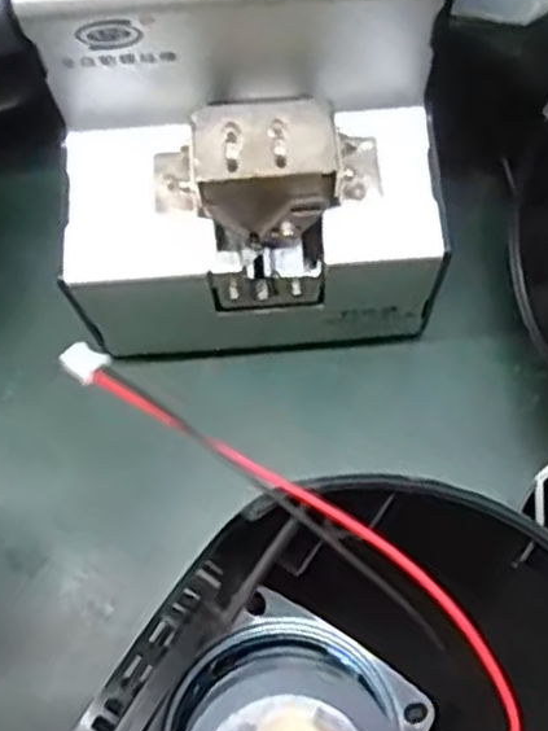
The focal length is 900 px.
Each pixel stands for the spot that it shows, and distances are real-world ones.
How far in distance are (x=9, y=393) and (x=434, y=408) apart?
0.166m

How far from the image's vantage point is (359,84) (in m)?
0.300

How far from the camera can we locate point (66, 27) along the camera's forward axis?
9.79 inches

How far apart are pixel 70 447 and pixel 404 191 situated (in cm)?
15.8

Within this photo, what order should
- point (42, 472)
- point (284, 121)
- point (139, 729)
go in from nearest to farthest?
point (139, 729) < point (284, 121) < point (42, 472)

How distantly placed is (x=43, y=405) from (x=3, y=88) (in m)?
0.125

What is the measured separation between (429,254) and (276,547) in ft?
0.477

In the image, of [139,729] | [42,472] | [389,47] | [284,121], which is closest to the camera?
[139,729]

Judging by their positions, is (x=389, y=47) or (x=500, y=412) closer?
(x=389, y=47)

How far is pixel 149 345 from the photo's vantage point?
34.4 centimetres

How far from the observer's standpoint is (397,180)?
28.9 cm

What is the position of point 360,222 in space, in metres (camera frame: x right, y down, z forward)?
(0.028, -0.046, 0.286)

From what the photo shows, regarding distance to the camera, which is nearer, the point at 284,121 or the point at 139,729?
the point at 139,729

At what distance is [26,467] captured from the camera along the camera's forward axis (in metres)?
0.345

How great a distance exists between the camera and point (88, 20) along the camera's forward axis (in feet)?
0.810

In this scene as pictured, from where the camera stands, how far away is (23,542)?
34.0cm

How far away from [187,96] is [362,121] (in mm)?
59

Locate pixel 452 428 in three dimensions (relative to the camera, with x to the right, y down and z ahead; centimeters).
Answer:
(6.9, 2.4, 34.7)

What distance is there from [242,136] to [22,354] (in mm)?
143

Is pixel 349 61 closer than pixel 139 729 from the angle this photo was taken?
No

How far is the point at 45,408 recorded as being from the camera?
35.0 cm

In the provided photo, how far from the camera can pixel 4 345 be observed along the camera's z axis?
0.361 meters

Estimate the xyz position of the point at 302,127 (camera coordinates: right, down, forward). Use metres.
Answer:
(0.009, -0.073, 0.269)
